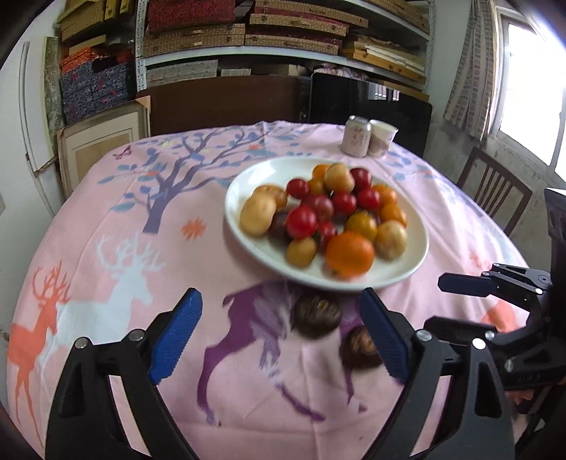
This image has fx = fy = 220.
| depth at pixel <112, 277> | 18.2 centimetres |
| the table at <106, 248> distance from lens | 20.7 centimetres |
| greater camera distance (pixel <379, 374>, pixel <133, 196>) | Pixel <133, 196> |
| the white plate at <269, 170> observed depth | 31.9 centimetres |
